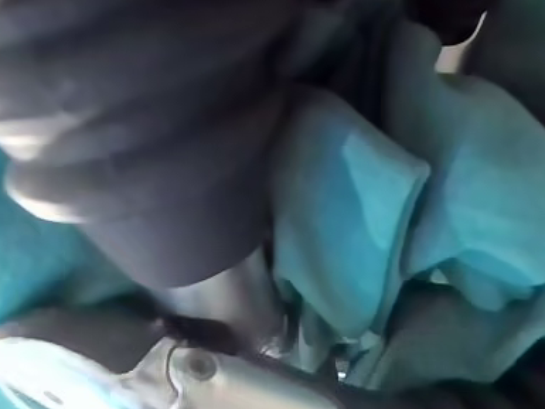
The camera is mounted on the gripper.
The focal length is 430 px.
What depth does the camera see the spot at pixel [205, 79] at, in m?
0.055
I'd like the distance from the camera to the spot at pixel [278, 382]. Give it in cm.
7.1
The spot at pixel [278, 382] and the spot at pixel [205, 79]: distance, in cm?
5.0
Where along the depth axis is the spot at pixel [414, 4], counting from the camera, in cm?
11.1
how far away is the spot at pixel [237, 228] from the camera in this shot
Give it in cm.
6.6
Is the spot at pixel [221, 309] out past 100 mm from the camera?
No.
